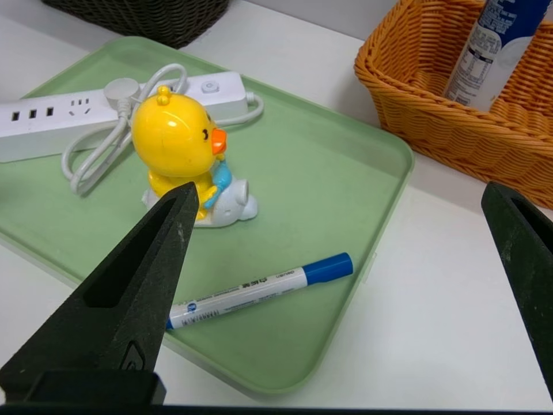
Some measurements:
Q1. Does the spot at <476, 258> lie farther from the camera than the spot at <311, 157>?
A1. No.

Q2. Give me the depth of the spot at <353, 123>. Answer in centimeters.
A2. 38.1 cm.

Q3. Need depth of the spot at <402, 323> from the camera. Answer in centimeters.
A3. 27.3 cm.

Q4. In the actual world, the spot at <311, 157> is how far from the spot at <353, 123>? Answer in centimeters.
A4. 6.1 cm.

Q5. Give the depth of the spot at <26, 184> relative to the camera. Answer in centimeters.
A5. 35.0 cm.

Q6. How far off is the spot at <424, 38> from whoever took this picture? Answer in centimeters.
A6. 41.5 cm.

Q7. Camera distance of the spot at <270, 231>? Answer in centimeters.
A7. 31.9 cm.

